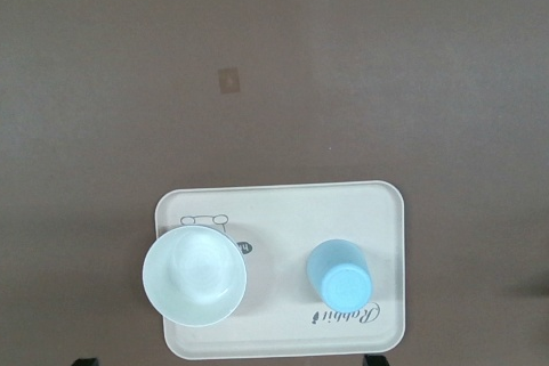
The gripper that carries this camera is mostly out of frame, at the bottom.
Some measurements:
the light blue cup near [338, 271] offset left or right of the jaws	right by 92 mm
the light blue cup near [338, 271] depth along approach from the fingertips	306 mm
the tray near [276, 224] sideways correction	right by 29 mm
